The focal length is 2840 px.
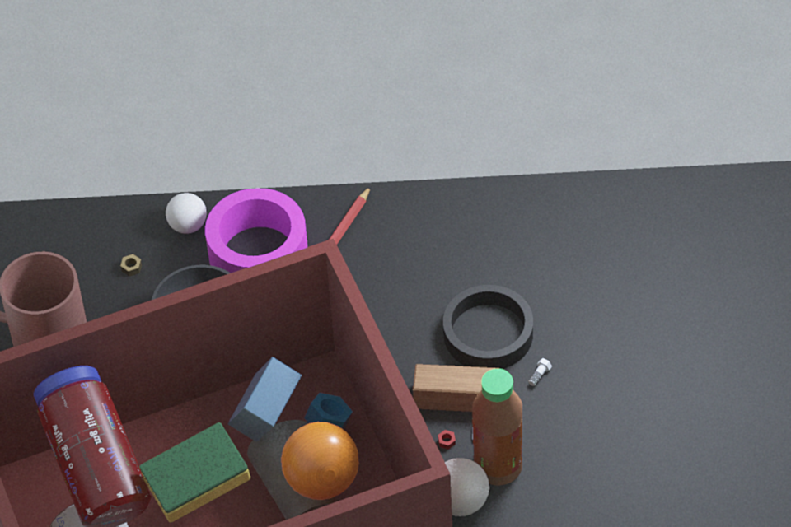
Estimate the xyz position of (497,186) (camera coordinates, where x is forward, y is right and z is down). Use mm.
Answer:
(3054, 109, -83)

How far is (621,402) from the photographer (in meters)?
2.88

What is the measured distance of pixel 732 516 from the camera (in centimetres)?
279.4

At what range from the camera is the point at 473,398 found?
285.8cm

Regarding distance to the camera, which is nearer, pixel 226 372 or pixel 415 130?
pixel 226 372

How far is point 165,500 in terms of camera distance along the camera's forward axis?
2662mm

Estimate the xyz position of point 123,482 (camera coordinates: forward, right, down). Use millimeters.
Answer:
(2676, -256, 206)

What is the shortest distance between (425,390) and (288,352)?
0.493 ft

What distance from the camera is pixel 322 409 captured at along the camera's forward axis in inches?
111.88

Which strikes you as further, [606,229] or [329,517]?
[606,229]

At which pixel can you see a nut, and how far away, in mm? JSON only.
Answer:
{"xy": [446, 435], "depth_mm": 2858}

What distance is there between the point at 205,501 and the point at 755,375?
597 millimetres

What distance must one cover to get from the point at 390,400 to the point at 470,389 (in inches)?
5.83

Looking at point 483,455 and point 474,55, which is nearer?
point 483,455

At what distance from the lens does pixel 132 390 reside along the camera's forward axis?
9.334 ft

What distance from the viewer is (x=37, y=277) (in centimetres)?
292.4

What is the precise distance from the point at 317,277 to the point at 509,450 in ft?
0.84

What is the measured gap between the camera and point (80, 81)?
13.686 ft
